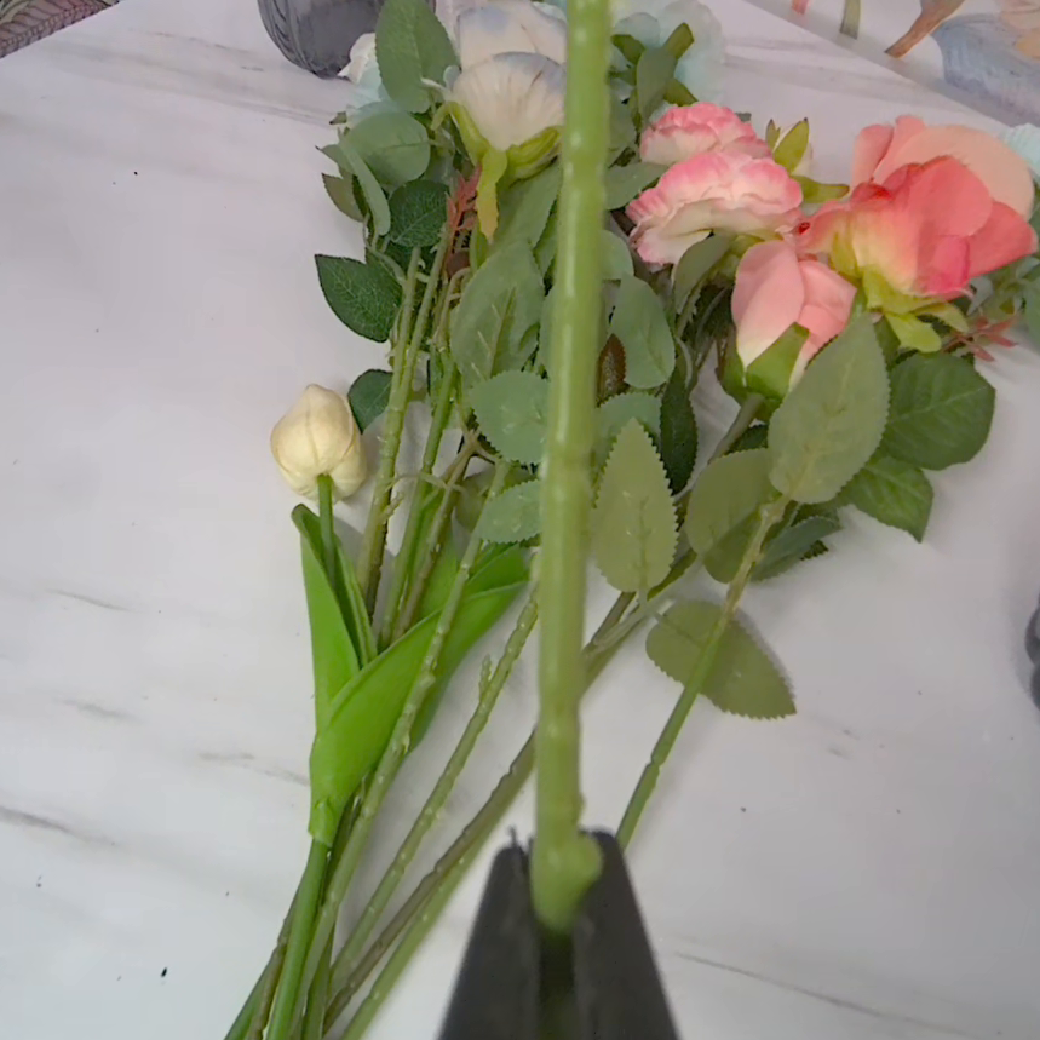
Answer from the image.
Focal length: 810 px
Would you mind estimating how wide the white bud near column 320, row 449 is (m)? 0.032
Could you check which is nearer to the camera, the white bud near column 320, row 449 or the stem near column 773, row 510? stem
